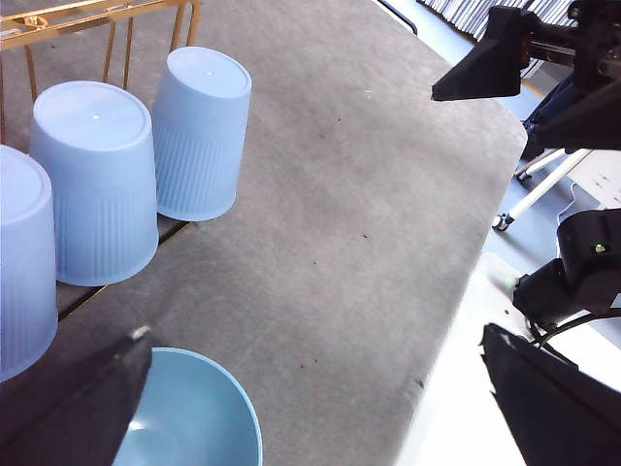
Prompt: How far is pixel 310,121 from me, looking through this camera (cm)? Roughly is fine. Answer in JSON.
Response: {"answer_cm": 57}

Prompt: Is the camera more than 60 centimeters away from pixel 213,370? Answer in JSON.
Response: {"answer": false}

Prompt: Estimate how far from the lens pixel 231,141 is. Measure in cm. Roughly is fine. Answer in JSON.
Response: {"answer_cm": 32}

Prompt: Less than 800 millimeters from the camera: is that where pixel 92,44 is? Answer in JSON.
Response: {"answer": true}

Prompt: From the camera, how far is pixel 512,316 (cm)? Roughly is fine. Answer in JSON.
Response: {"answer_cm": 50}

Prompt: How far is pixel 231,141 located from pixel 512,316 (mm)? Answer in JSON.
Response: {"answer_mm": 377}

